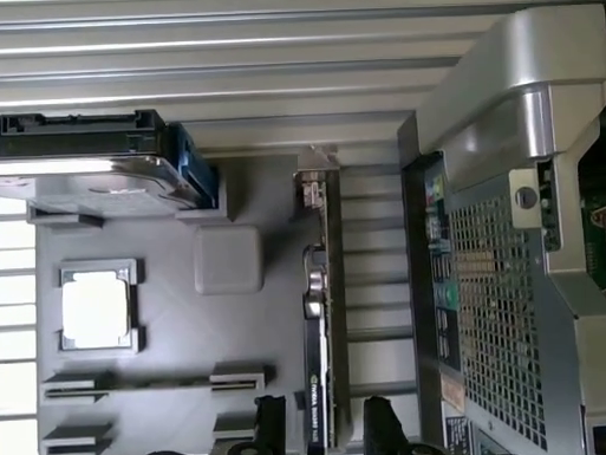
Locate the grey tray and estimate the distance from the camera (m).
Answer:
(176,339), 0.321 m

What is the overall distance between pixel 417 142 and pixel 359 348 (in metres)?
0.149

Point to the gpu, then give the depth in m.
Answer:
(319, 303), 0.256 m

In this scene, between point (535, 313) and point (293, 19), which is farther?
point (293, 19)

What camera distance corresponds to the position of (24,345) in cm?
32.3

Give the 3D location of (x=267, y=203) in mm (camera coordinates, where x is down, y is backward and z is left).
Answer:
(-17, -334, 26)

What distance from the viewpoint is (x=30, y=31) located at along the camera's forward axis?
13.52 inches

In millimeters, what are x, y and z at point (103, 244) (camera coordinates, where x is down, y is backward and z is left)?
(12, -323, 141)

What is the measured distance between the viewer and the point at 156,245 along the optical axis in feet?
1.067

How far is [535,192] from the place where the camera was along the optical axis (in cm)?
19.0

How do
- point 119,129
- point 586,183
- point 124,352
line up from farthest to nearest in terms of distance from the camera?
point 586,183 → point 124,352 → point 119,129

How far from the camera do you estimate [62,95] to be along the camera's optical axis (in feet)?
1.116

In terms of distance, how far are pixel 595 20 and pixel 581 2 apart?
23.4 cm

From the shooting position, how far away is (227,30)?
0.351 meters

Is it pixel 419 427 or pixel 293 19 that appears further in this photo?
pixel 293 19

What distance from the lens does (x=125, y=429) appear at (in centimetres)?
31.2

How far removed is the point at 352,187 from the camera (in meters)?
0.345

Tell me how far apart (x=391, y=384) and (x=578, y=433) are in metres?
0.170

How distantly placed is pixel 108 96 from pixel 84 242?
0.111m
